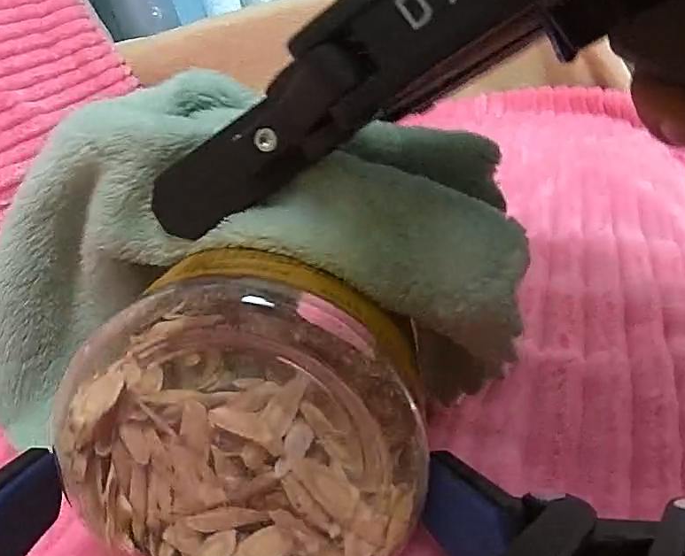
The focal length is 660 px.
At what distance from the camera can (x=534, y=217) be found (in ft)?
1.22

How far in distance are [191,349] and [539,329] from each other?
0.18 m

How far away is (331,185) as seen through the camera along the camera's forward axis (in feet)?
0.48

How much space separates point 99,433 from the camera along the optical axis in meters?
0.12

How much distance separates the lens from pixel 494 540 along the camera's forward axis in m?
0.11

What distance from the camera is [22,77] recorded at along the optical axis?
58.2 cm

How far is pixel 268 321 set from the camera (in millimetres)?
115

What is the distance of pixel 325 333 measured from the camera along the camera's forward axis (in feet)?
0.38

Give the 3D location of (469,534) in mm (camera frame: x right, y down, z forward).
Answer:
(24, 45, 113)

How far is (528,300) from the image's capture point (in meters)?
0.29

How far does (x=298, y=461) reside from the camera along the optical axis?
11.5cm

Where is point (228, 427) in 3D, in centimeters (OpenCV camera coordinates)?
(-2.0, 2.6, 11.5)

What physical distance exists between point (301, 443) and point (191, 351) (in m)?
0.03

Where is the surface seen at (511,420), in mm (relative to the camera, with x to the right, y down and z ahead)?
(56, 46, 214)
